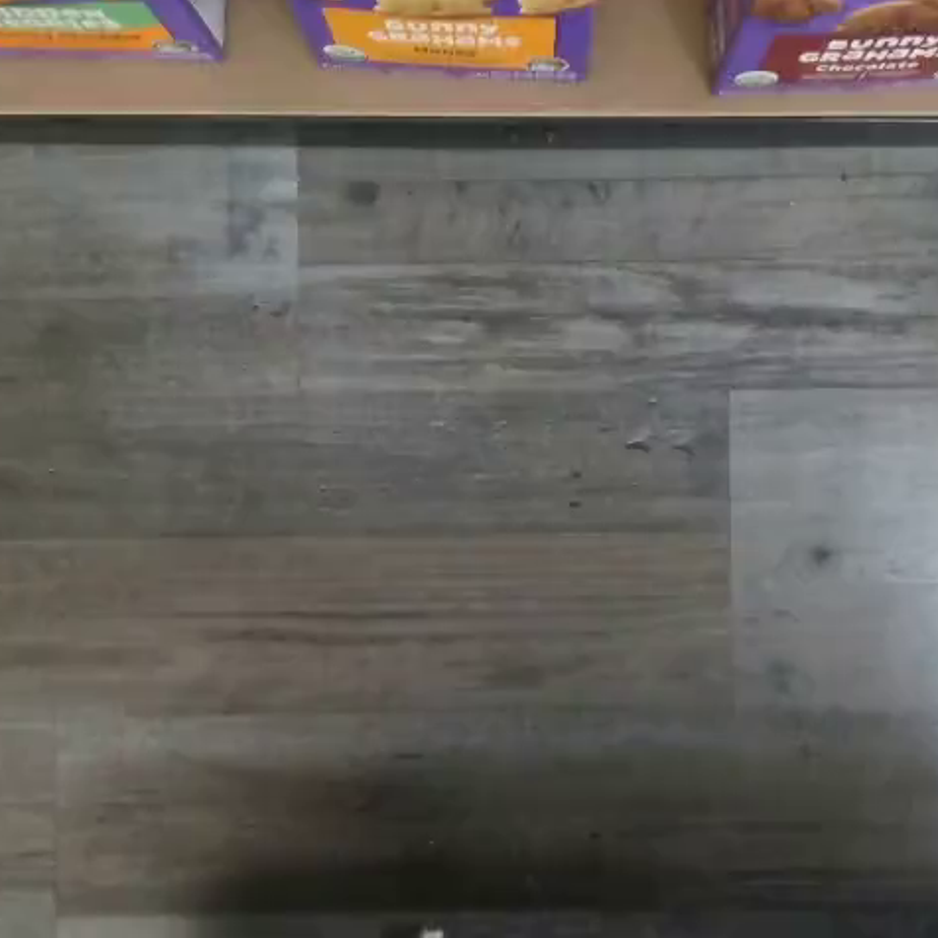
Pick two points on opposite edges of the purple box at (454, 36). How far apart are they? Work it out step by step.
Actual span ≈ 13.6 cm
Edge pixels: (306, 36), (592, 36)
Span in pixels = 592 - 306 = 286 px
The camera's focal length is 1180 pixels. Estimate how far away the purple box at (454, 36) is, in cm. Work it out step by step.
Distance from the camera = focal length × actual span / span in pixels = 1180 × 13.6 / 286 = 56.1 cm
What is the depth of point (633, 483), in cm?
68.4
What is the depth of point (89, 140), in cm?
68.8
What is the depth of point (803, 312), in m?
0.686
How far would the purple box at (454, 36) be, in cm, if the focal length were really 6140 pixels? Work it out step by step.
Distance from the camera = focal length × actual span / span in pixels = 6140 × 13.6 / 286 = 292.0 cm
